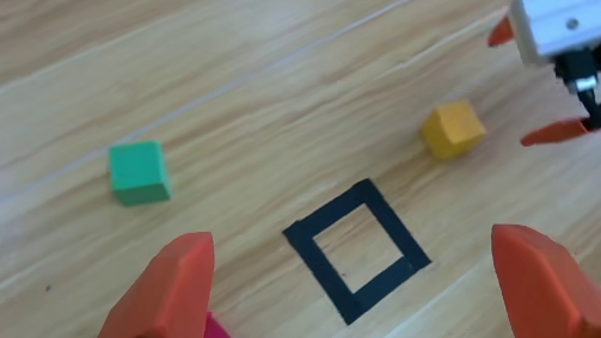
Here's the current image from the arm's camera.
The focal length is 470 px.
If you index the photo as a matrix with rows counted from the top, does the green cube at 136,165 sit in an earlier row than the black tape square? Yes
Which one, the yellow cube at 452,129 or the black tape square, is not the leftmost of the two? The yellow cube
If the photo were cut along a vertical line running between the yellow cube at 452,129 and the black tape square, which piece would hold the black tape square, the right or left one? Left
